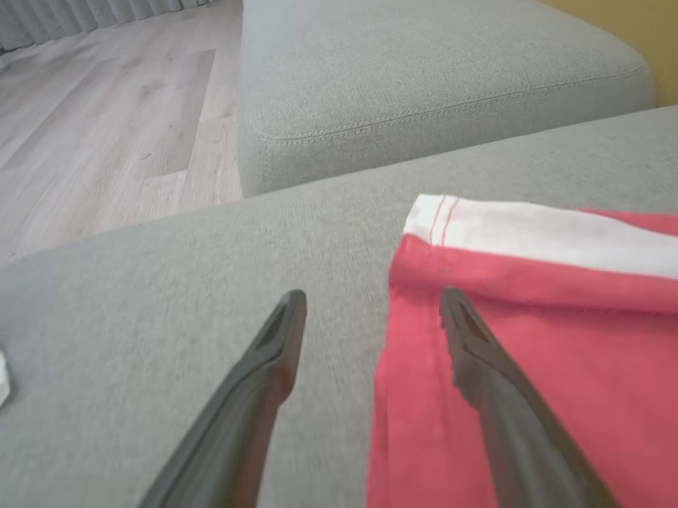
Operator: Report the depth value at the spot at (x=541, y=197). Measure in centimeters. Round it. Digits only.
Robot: 19
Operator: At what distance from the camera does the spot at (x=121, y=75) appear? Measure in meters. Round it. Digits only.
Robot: 1.85
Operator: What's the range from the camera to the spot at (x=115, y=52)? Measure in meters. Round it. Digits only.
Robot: 2.22
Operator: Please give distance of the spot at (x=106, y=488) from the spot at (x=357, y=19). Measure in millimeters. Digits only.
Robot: 627
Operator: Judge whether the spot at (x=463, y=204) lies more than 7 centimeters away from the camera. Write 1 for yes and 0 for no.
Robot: 1
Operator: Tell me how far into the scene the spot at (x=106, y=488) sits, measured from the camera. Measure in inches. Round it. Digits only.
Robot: 5
